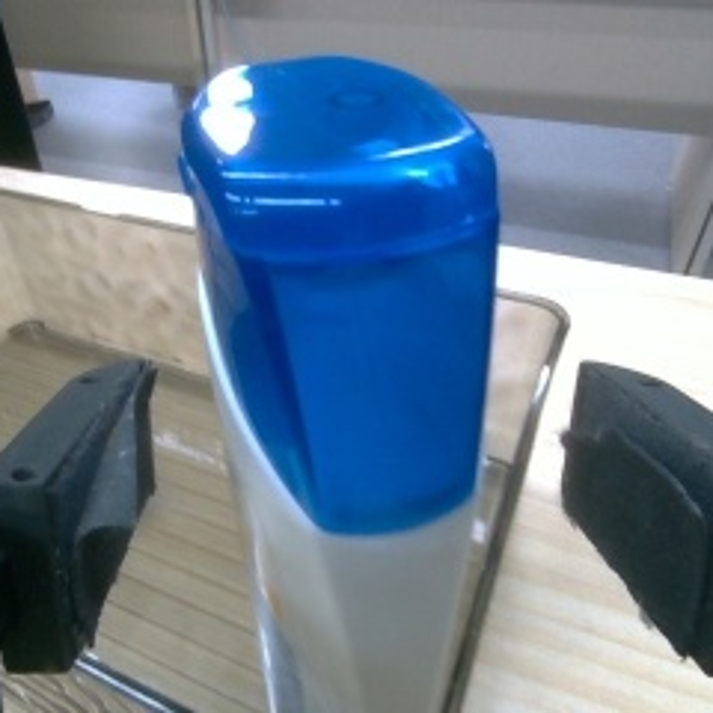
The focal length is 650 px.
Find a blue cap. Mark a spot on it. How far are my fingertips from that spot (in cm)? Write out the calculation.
Where the fingertips would meet: at (350, 394), depth: about 11.2 cm
Blue cap: at (340, 170), depth: about 6.1 cm
Ahead = object depth - fingertip depth = 6.1 - 11.2 = -5.1 cm
Right of the fingertips: about -0.5 cm
Down from the fingertips: about -2.4 cm
Total distance = sqrt(ahead^2 + right^2 + down^2) = sqrt((-5.1)^2 + (-0.5)^2 + (-2.4)^2) = 5.7 cm
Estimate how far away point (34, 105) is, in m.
2.41
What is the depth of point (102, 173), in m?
1.98
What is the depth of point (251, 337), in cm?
6.9
